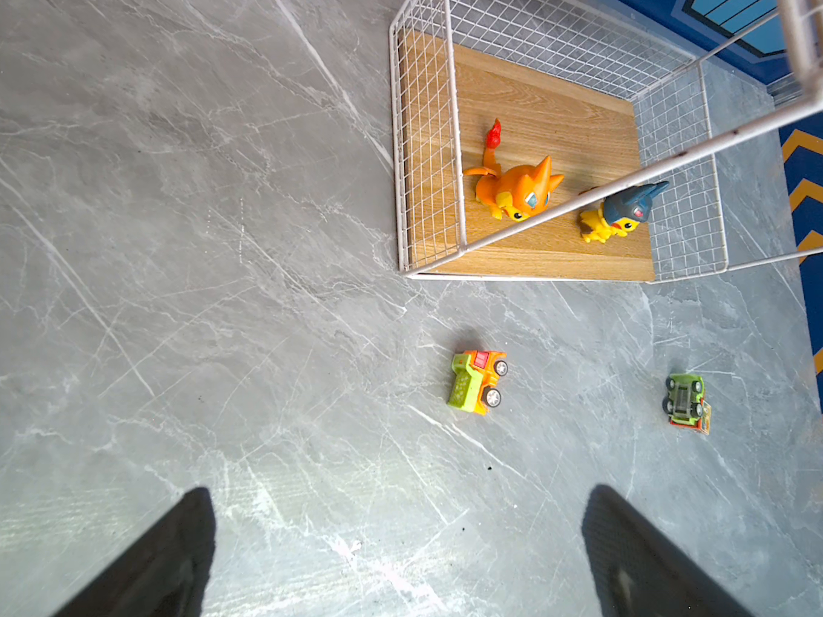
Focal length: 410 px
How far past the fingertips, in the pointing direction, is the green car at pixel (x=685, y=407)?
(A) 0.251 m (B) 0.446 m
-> (A)
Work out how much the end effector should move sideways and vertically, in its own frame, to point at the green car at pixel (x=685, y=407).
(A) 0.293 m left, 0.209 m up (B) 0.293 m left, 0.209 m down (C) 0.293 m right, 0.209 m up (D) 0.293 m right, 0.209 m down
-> (D)
